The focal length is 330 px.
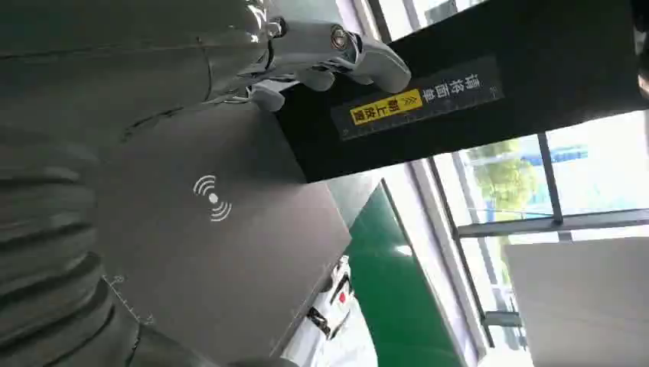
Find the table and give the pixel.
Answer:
(214, 236)

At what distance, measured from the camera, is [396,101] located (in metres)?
0.400

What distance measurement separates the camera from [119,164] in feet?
1.008

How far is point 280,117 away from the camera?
0.493 metres
